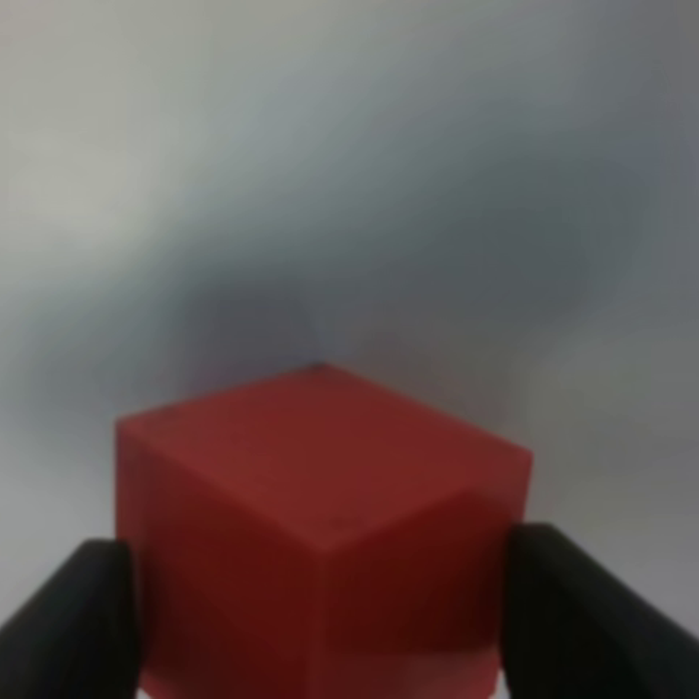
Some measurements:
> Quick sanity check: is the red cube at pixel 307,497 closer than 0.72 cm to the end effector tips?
no
